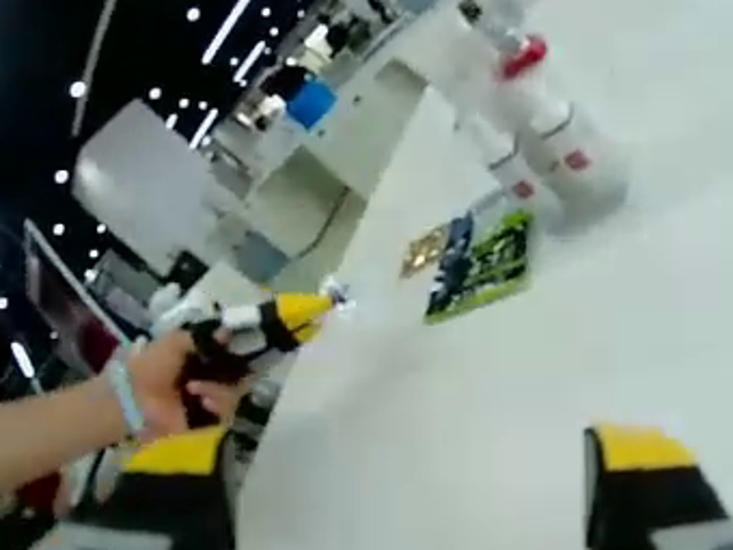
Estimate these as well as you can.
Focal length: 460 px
What is the depth value of the dark box near <483, 266>, in m? No need to be exact. Return JSON.
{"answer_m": 0.4}
Could you estimate how far the white bottles near <555, 143> is from the camera, in m? No need to be exact. Return JSON.
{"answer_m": 0.3}
From where this photo was taken, how far away is the point at <164, 152>, in m? No need to be exact. Return JSON.
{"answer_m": 4.3}
Which is nearest the camera out of the point at <126, 290> and the point at <576, 419>? Return JSON.
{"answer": "point at <576, 419>"}
Which is farther out, the point at <343, 244> or the point at <128, 175>? Return JSON.
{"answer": "point at <128, 175>"}
